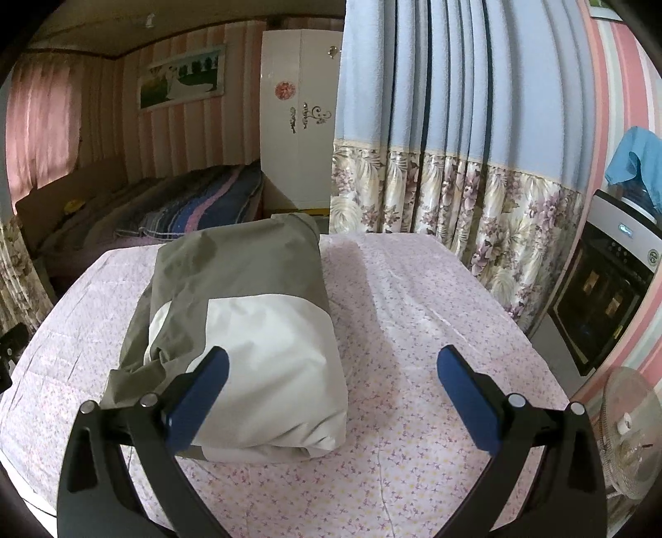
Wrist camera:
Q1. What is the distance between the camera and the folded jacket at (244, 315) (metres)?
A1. About 0.247 m from the camera.

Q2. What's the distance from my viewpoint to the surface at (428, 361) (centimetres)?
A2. Estimated at 31.8 cm.

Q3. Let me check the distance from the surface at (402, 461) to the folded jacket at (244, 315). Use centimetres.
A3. Somewhere around 22.7 cm.

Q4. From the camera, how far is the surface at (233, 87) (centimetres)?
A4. The camera is 236.1 cm from the surface at (233, 87).

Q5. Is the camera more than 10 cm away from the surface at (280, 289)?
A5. Yep.

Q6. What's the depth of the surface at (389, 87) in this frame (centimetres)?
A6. Somewhere near 49.1 cm.

